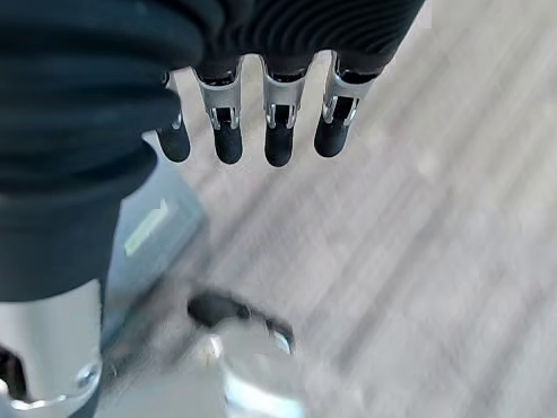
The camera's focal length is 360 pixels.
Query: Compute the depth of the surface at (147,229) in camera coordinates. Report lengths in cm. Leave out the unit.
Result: 45.7
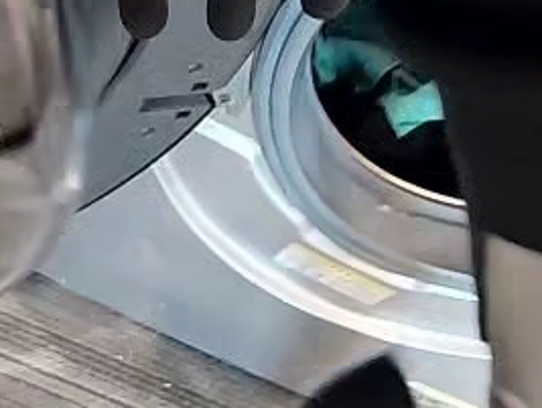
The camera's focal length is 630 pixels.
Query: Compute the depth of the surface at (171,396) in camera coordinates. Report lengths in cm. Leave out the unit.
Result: 60.1
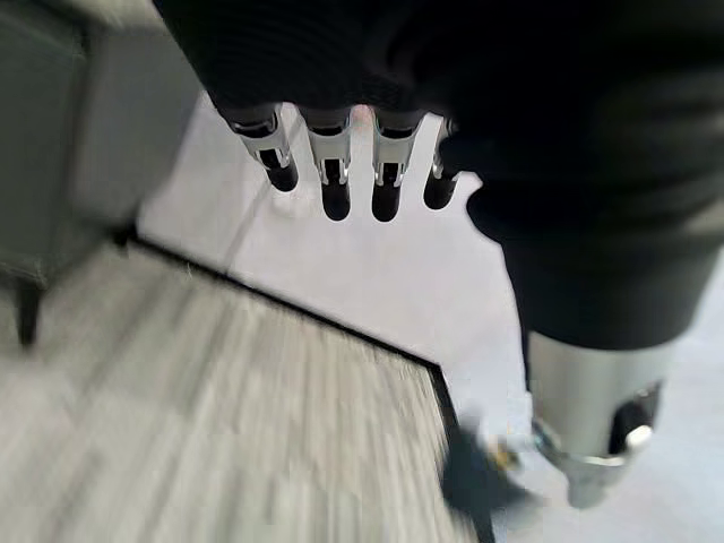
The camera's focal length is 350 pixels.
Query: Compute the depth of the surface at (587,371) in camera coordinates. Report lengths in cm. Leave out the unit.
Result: 8.3
